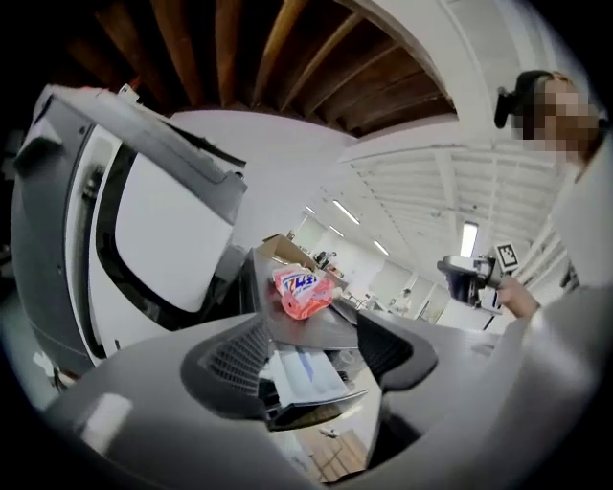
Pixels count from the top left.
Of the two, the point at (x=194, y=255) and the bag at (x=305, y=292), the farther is the bag at (x=305, y=292).
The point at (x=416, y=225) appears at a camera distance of 9.0 feet.
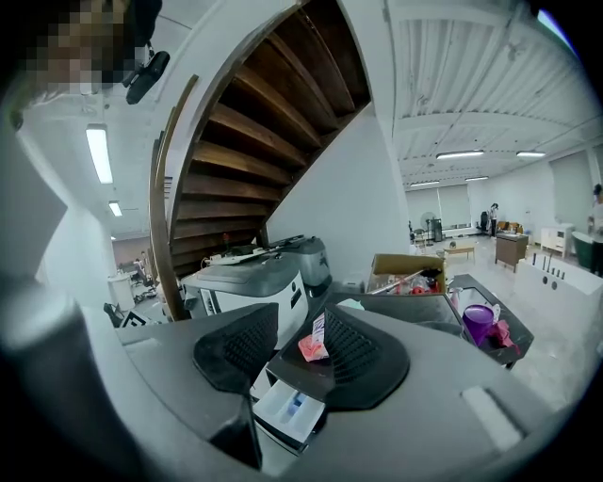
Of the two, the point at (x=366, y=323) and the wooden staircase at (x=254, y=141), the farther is the wooden staircase at (x=254, y=141).
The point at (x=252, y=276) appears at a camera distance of 1.9 feet.
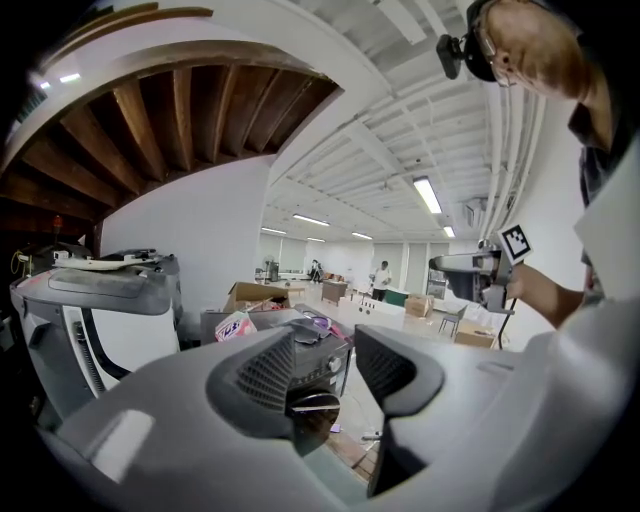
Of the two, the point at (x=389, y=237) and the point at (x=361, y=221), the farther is the point at (x=389, y=237).
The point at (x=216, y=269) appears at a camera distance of 4.7 feet.
